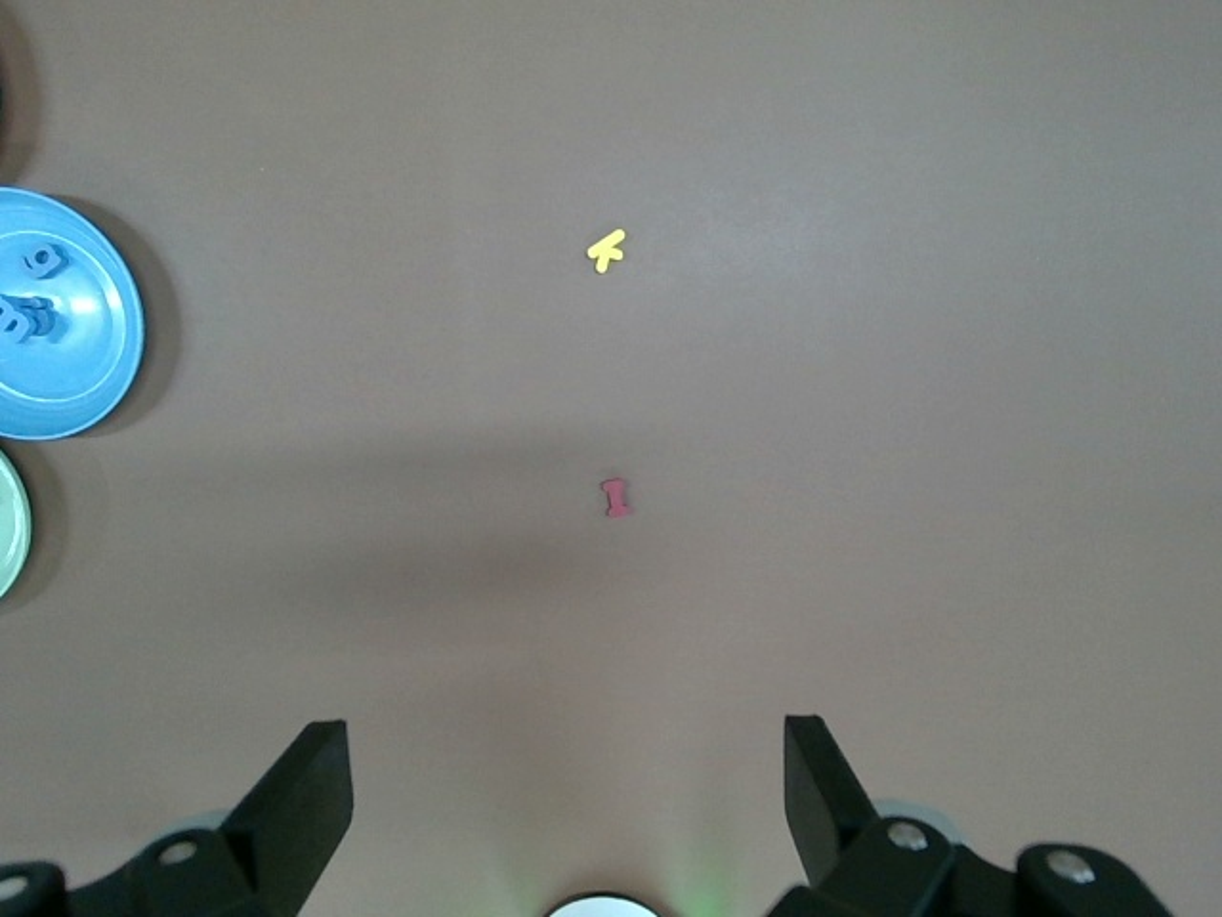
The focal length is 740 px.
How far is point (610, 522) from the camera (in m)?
0.639
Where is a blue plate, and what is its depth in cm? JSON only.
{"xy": [69, 300], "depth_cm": 60.4}
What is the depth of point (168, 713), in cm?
67.7
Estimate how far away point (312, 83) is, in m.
0.575
